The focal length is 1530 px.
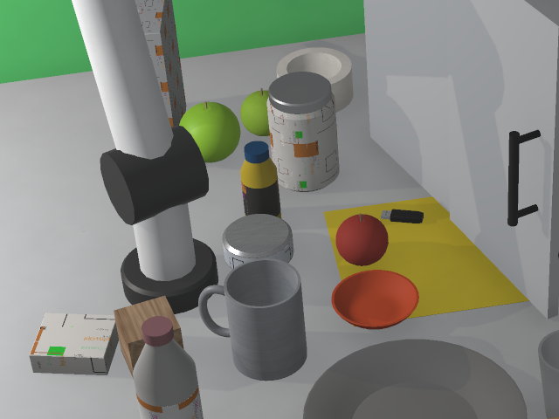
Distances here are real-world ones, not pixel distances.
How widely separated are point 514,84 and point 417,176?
1.158 feet

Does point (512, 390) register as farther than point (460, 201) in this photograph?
No

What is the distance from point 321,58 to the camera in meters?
2.145

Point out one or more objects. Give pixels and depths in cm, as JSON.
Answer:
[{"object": "bottle", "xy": [165, 375], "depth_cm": 148.7}, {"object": "box", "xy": [75, 344], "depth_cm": 171.8}]

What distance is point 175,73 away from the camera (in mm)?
2041

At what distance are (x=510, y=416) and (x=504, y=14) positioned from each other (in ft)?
1.377

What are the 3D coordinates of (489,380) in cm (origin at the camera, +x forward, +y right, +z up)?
(163.9, 22.5, -18.3)

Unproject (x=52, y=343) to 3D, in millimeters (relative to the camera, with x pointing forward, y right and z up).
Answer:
(1722, -255, -151)

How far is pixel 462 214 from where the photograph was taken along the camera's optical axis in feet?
6.065

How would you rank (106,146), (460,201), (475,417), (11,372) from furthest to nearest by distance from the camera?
(106,146)
(460,201)
(11,372)
(475,417)

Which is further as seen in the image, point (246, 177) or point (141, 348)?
point (246, 177)

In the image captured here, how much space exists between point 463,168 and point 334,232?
188mm

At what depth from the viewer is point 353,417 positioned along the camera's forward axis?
1.626 meters

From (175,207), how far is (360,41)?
2.036 feet

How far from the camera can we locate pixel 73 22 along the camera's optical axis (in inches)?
86.20

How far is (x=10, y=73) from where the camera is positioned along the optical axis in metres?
2.225

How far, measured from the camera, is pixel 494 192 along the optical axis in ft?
5.734

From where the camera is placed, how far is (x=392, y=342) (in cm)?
168.9
